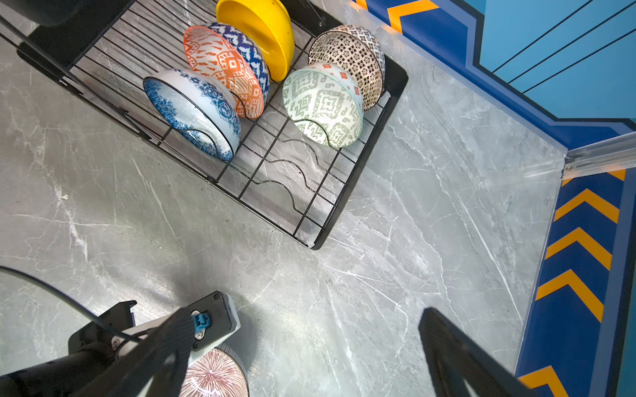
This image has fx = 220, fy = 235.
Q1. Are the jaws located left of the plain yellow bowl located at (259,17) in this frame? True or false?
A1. False

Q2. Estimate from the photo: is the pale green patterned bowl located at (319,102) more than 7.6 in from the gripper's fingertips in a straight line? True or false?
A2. True

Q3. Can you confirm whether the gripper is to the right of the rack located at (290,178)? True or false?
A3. True

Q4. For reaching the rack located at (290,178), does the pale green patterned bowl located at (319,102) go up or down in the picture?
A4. Down

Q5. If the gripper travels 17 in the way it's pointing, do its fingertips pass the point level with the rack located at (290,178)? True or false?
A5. True

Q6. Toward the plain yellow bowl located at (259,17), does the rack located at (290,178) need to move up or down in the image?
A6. Up

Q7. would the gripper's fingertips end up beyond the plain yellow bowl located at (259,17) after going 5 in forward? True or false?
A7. False

